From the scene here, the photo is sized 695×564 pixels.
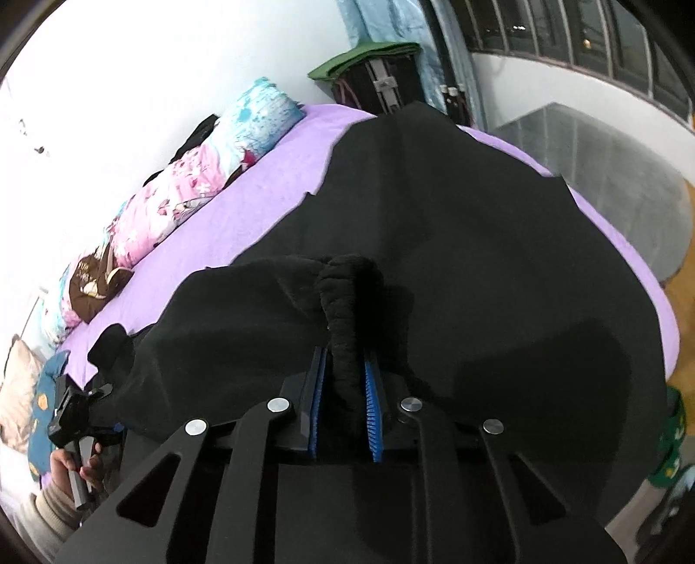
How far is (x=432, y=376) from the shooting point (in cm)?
12.1

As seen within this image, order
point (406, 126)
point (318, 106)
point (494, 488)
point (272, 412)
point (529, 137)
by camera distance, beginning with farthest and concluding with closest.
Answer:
point (318, 106) > point (529, 137) > point (406, 126) > point (272, 412) > point (494, 488)

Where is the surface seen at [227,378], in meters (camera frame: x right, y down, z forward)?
(-0.083, 0.063, 0.175)

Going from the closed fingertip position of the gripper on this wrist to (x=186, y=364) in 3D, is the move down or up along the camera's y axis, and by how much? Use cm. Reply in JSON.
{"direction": "down", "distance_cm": 2.4}

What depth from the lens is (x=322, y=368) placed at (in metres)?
0.099

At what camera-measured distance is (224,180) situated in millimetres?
791

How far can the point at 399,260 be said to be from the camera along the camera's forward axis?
0.152 m

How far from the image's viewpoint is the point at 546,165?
0.911 ft

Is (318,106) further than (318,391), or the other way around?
(318,106)

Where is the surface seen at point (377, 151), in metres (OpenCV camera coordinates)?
(0.026, -0.100, 0.171)

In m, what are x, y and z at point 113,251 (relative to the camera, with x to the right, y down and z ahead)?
(-0.944, -0.164, 0.797)

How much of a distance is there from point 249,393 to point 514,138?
512 mm

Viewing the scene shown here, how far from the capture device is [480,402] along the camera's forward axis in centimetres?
10.6

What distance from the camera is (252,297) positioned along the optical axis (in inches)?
7.82

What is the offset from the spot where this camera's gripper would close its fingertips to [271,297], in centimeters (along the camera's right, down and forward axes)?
(-5.2, -3.2, 6.1)

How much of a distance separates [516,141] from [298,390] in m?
0.482

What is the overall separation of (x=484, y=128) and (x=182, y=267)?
105.4cm

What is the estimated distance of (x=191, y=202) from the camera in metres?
0.781

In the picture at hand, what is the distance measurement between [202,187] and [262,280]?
79.6cm

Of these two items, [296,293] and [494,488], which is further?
[296,293]

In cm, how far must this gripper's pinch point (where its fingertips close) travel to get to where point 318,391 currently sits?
4.4

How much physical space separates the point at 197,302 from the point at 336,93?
0.837 metres

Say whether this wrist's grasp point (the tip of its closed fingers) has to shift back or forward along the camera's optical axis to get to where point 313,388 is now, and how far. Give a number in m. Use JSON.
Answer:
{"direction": "back", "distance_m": 0.043}

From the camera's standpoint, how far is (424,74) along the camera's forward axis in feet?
2.173

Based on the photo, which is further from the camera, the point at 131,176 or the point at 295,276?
the point at 131,176

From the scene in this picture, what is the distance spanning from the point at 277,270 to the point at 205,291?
9.2 cm

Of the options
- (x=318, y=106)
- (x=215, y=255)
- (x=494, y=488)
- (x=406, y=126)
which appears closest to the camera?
(x=494, y=488)
